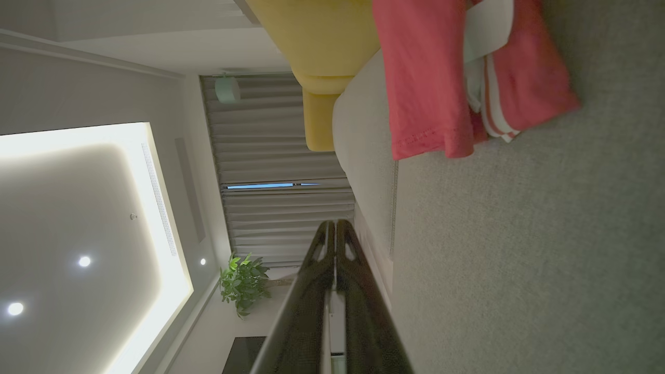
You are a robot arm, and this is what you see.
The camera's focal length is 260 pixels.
- How much distance separates the camera from the red cloth located at 436,78?
- 0.15 m.
- camera to pixel 170,144 distance pls
- 3.14 m.
- In this image, which is closer: pixel 470,32 or pixel 165,307?
- Pixel 470,32.
- Pixel 265,255 closer than 3 m to the lens?
- No.
- What's the range from the camera to pixel 297,212?
- 4.06 m.
- Depth to pixel 236,288, please.
- 3.38 m.
- How far is pixel 298,54 from where the picture was taken?
- 0.90 m.
